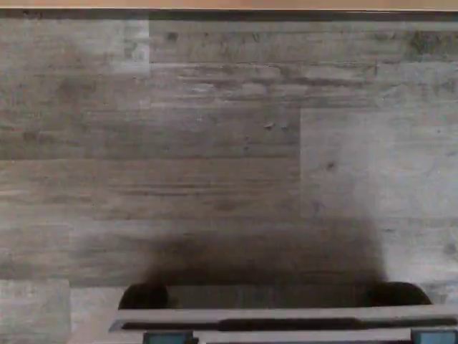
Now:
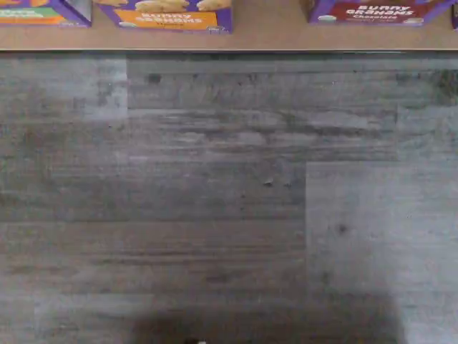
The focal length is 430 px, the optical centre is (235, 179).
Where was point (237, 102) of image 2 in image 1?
[242, 57]
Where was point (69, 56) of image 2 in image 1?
[100, 17]
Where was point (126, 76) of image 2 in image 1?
[148, 34]
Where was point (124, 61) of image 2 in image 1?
[147, 21]
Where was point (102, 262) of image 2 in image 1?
[128, 193]
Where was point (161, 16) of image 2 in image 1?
out of view
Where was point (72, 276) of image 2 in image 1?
[102, 205]
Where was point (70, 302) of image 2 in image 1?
[100, 228]
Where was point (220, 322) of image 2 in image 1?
[228, 244]
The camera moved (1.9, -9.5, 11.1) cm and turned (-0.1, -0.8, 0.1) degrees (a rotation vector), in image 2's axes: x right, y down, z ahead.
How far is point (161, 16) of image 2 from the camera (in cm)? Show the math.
In image 1: out of view, so can't triangulate
Estimated depth ~ 45.6 cm
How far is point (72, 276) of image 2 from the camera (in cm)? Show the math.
In image 1: (102, 205)
Lens distortion: small
Corrected for the turn = (102, 205) rotated by (0.1, 0.8, -0.1) degrees = (109, 204)
Disparity in y = 204 - 276 = -72 px
Pixels from centre = 204 - 179 = 25 px
Depth = (focal length * move down - pixels from centre * move ahead) / disparity = (430 * (-9.5) - 25 * 11.1) / (-72) = (-4085 - 277.5) / (-72) = -4362.5 / (-72) = 60.6 cm
